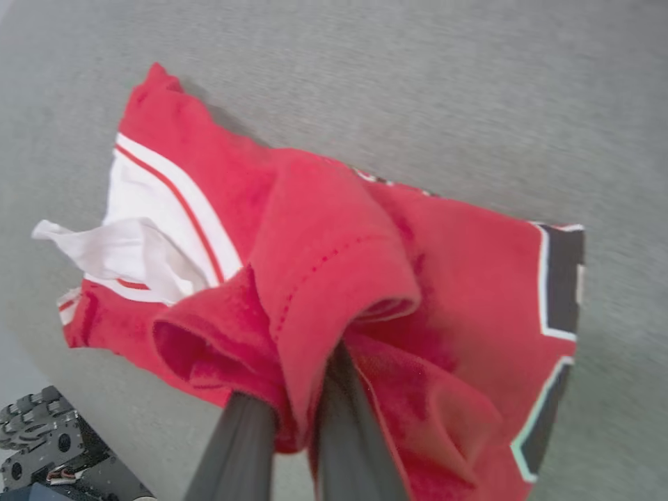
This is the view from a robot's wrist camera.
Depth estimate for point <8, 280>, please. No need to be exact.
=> Approximately 24 cm.
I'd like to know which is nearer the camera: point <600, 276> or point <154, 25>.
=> Point <600, 276>.
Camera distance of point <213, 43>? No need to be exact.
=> Approximately 23 cm.
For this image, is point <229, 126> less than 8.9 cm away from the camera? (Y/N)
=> N.
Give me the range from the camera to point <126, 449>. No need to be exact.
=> Approximately 21 cm.
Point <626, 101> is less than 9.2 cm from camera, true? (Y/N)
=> N.
